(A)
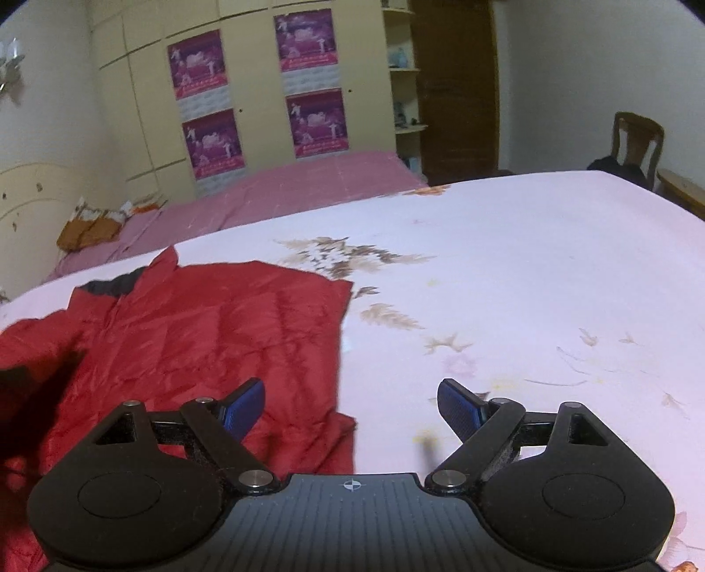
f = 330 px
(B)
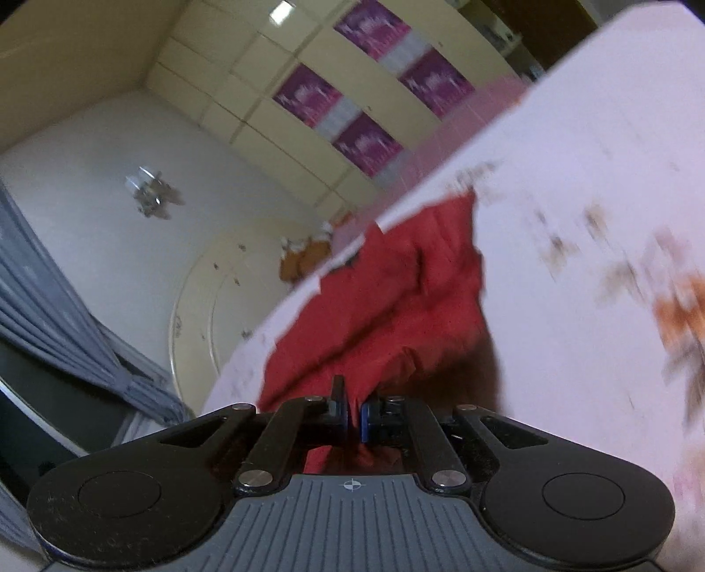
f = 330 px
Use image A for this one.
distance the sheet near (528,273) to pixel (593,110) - 223.1 centimeters
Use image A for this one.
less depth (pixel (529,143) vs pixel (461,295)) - Pixel (461,295)
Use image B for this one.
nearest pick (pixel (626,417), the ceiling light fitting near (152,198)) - Pixel (626,417)
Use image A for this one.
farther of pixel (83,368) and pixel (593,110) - Pixel (593,110)
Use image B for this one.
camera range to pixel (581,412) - 19.1 centimeters
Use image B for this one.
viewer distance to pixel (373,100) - 211.5 centimeters
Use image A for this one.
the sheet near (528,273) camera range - 32.4 centimeters
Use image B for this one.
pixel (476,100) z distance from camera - 162.7 centimeters
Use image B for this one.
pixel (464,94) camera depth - 198.3 centimeters
